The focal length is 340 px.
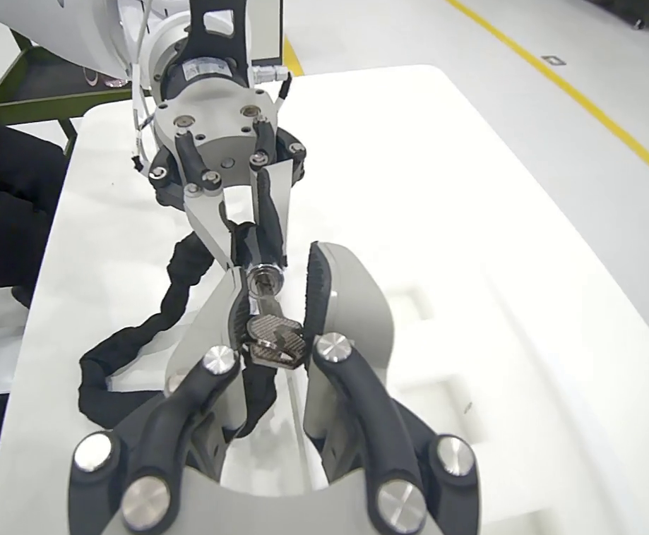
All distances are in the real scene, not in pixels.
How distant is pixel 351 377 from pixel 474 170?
446 millimetres

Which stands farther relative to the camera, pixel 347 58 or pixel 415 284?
pixel 347 58

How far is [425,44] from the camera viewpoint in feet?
6.911

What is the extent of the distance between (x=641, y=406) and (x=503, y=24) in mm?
2878

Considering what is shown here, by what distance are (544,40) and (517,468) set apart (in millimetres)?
2886

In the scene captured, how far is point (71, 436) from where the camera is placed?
25.0 cm

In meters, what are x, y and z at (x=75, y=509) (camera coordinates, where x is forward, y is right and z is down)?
(0.055, -0.047, 0.046)

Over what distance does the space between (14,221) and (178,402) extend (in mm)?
627

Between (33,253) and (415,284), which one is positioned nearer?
(415,284)

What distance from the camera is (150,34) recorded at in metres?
0.221

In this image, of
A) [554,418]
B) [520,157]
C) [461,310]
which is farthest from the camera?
[520,157]

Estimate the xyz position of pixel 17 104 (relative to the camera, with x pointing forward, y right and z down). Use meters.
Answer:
(0.656, -0.683, -0.366)

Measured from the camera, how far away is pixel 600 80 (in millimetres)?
1992

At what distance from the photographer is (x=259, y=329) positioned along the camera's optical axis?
0.123 m

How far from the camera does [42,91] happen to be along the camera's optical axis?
767 millimetres

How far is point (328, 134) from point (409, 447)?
1.530 feet

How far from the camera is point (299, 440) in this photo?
267 millimetres

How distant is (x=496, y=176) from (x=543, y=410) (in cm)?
30.2

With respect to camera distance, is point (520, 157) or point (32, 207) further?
point (520, 157)

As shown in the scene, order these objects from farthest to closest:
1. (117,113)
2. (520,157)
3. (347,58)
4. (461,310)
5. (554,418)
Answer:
(347,58) → (520,157) → (117,113) → (461,310) → (554,418)

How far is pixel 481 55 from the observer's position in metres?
2.051

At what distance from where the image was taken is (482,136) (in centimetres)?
50.1

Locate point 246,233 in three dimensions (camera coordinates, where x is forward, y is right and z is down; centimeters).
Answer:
(17.4, -4.2, -1.8)
